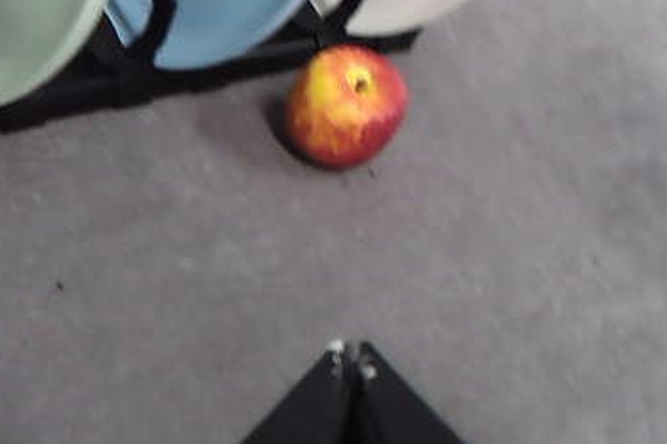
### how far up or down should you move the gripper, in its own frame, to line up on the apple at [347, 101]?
2 in down.

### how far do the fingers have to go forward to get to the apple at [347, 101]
About 15 in.

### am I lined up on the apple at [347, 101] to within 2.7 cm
No.

